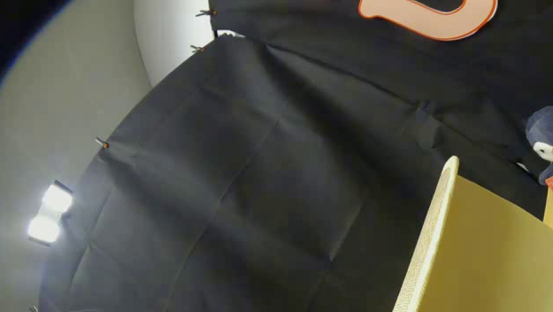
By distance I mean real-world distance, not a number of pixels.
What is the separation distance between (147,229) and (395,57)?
0.95 meters

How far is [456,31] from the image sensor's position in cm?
53.9

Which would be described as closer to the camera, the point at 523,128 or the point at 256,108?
the point at 523,128

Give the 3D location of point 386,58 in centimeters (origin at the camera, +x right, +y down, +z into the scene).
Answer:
(28.7, -34.6, 78.3)

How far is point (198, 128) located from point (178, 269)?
52.0 cm

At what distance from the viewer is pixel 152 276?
2.610 feet

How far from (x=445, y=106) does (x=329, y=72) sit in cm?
39.7

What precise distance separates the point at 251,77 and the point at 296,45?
20.0 cm

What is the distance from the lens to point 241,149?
3.092 feet

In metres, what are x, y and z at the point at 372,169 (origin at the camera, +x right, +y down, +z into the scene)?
(0.292, 0.044, 0.854)

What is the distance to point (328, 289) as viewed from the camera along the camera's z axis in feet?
2.35

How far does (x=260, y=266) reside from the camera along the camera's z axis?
0.77 metres

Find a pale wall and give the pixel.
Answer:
(32, 114)

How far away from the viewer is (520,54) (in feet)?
1.50

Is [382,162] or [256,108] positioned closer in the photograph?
[382,162]

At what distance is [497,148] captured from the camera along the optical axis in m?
0.72

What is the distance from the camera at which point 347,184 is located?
83.2cm

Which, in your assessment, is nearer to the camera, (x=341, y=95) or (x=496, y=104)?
(x=496, y=104)
